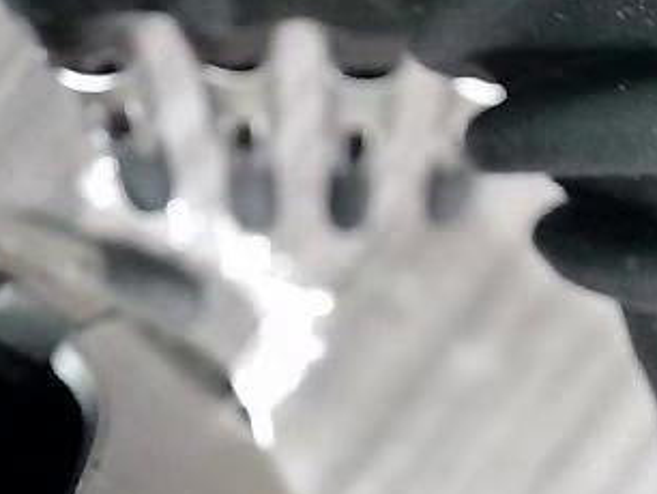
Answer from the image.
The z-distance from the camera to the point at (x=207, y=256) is 56cm.
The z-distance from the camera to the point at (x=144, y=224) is 55cm.
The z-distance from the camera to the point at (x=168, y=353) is 15cm.
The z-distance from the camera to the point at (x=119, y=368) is 12cm.
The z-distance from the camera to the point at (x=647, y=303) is 6cm.
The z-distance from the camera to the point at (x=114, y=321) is 15cm.
